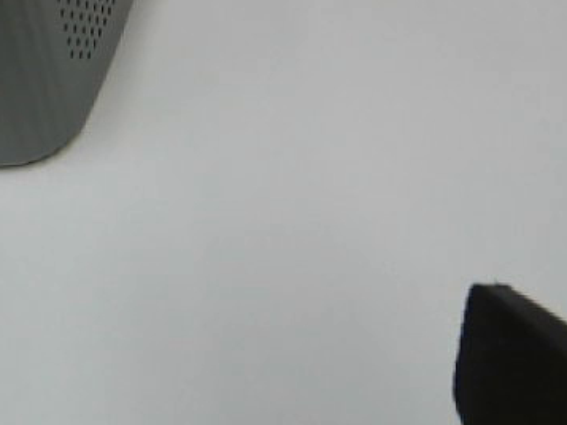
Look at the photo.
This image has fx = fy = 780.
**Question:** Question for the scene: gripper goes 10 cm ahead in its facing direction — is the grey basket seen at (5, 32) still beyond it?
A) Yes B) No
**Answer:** A) Yes

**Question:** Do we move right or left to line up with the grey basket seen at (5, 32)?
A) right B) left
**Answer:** B) left

